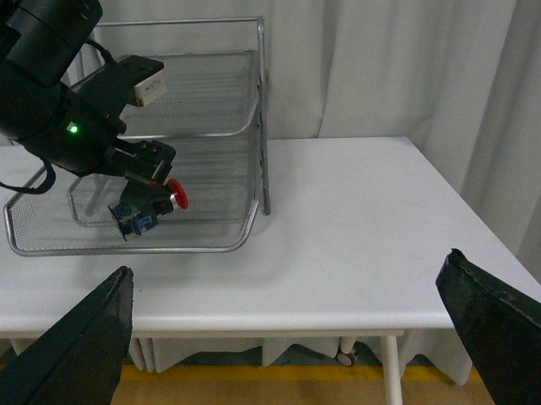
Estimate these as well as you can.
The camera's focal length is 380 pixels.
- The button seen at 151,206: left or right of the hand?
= left
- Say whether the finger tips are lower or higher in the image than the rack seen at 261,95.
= lower
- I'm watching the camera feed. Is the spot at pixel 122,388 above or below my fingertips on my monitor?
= below
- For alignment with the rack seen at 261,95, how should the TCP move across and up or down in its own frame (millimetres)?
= right by 17, then down by 74
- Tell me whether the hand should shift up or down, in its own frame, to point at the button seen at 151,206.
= down
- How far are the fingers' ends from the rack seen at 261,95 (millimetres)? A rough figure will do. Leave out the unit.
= 409
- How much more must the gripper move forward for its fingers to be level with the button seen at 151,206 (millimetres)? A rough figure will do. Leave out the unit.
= 230
